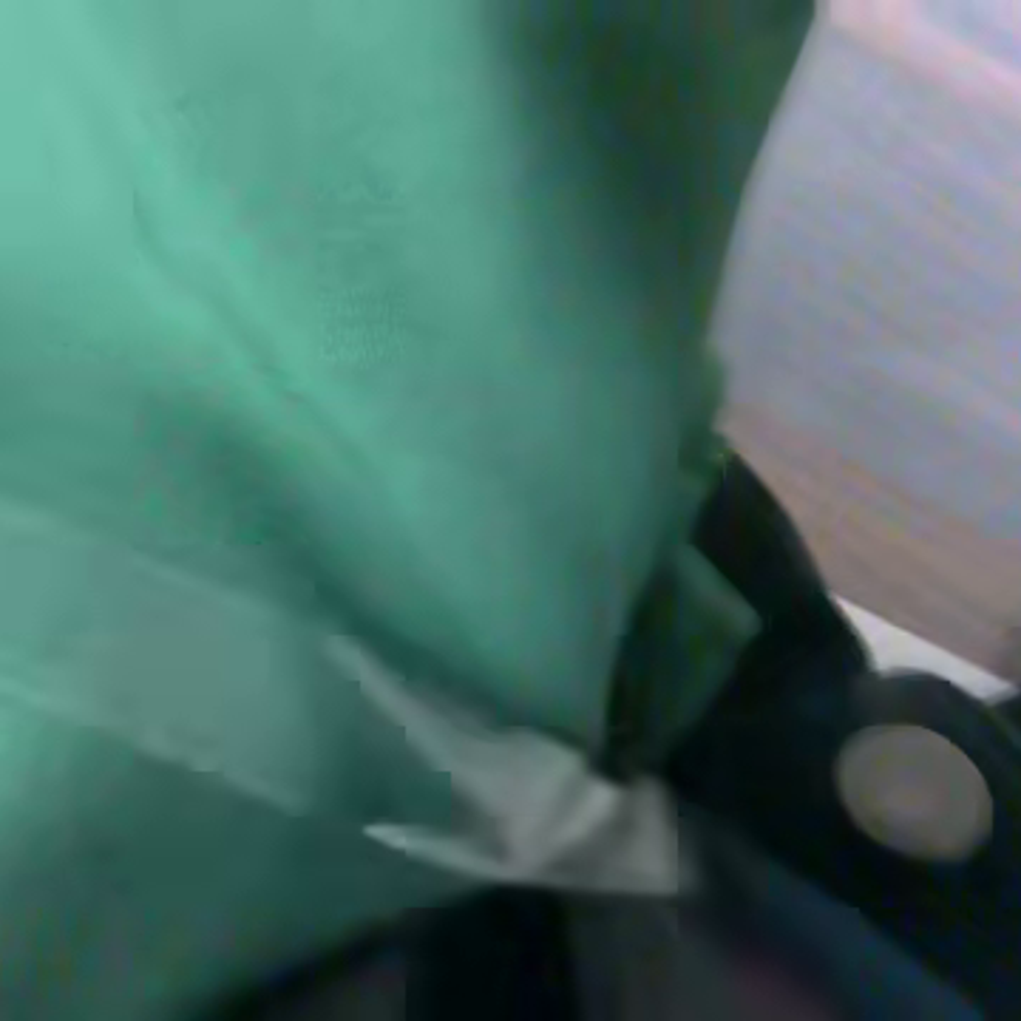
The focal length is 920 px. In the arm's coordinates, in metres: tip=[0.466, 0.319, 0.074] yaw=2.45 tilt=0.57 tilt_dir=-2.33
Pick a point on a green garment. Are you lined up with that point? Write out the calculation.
Green garment: pixel (157, 426)
Where the gripper would land: (472, 749)
Error right in the picture ≈ -0.060 m
Error up in the picture ≈ 0.060 m
Picture right, in the arm's axes = (cos(yaw), sin(yaw)) = (cos(2.45), sin(2.45)) = (-0.770, 0.638)
Picture up, in the arm's axes = (-sin(yaw), cos(yaw)) = (-0.638, -0.770)
Move = error right × picture right + error up × picture up = -0.060 × (-0.770, 0.638) + 0.060 × (-0.638, -0.770) = (0.008, -0.084) m
Target = tip + move = (0.466, 0.319) + (0.008, -0.084) = (0.474, 0.235) m
Length of the move = √(0.008² + (-0.084)²) = 0.084 m
Lined up (within 0.02 m)? 0.084 ≥ 0.02, so no
